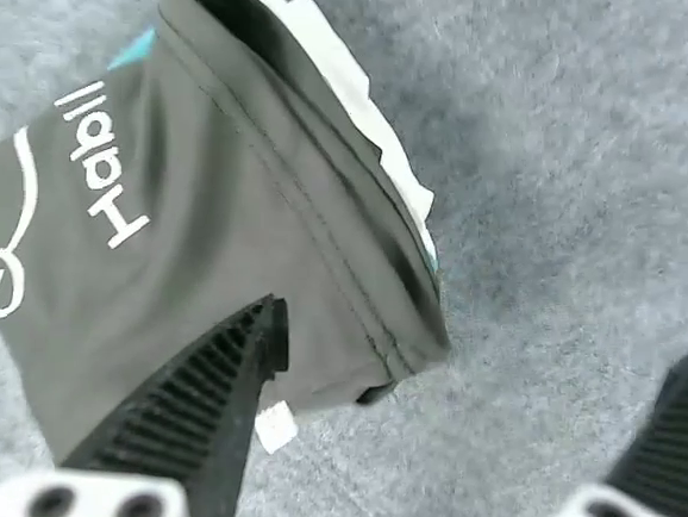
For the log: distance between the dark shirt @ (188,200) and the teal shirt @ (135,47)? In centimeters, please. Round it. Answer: around 7 centimeters
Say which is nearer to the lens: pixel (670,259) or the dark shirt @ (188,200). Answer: the dark shirt @ (188,200)
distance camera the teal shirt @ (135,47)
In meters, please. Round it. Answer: around 0.20 meters
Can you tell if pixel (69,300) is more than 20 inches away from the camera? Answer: no
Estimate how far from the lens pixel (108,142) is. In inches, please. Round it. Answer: around 7 inches
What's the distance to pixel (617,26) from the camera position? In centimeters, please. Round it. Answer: around 23 centimeters
